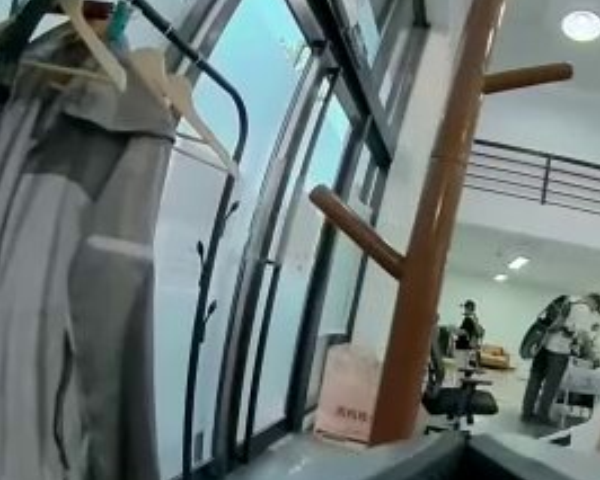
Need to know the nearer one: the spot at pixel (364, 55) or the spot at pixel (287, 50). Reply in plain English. The spot at pixel (287, 50), it seems.
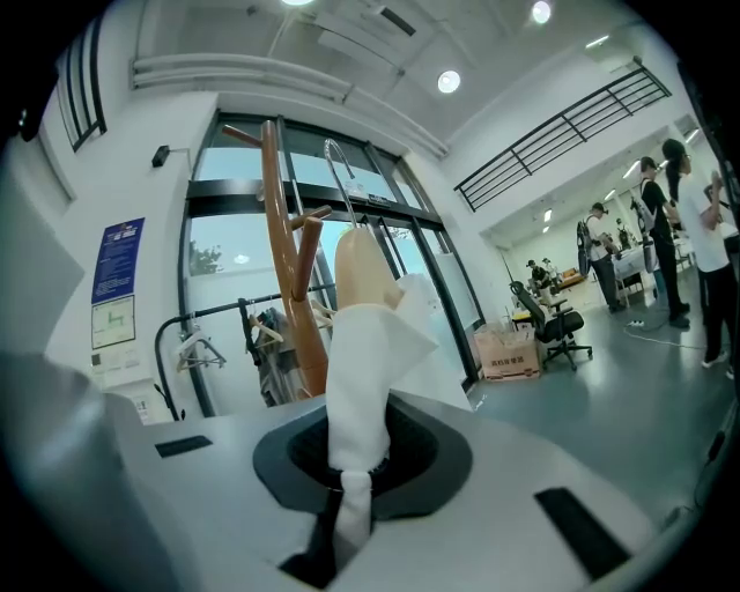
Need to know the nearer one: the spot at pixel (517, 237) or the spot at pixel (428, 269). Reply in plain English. The spot at pixel (428, 269), it seems.
